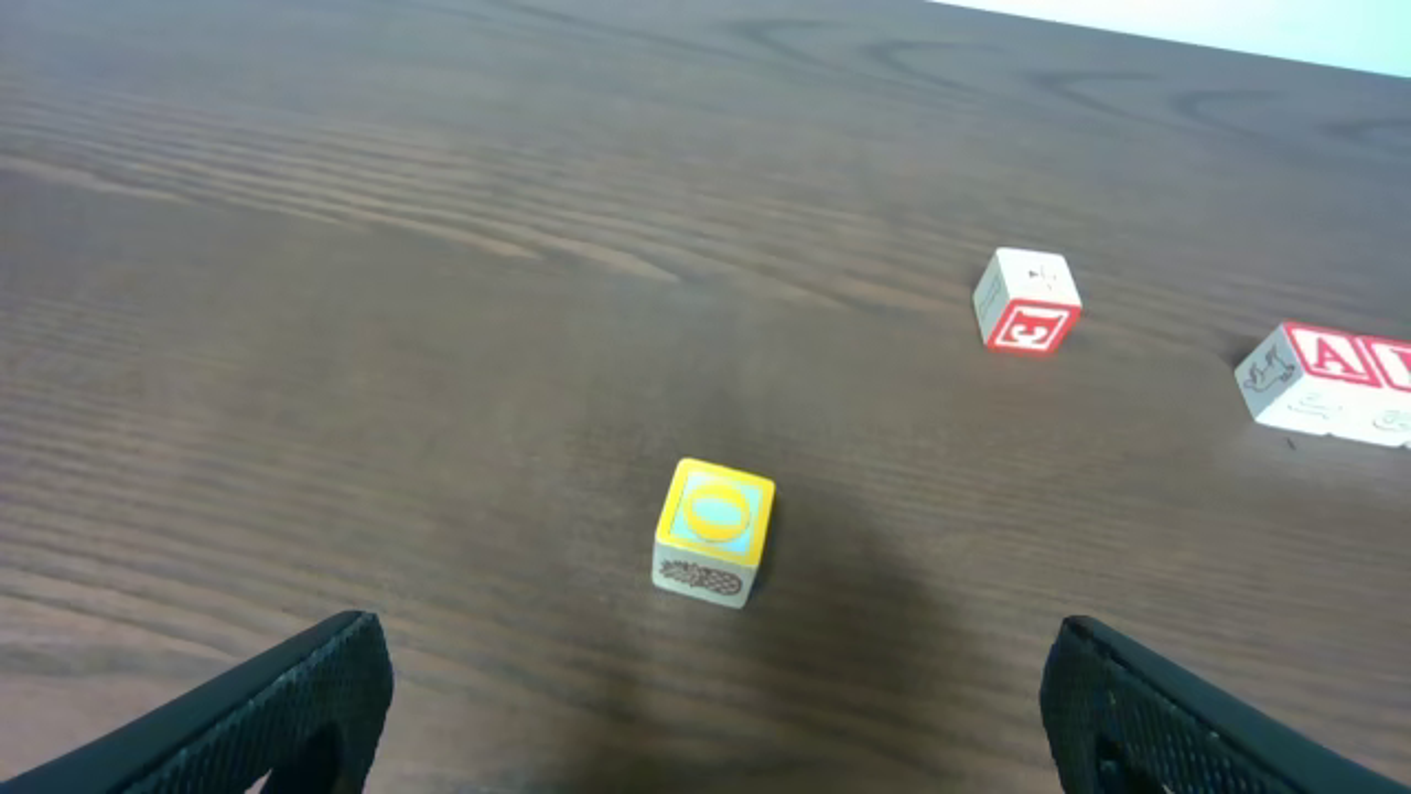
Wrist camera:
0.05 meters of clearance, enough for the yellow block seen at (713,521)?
yes
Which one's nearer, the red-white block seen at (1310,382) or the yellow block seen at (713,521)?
Of the red-white block seen at (1310,382) and the yellow block seen at (713,521), the one in front from the camera's view is the yellow block.
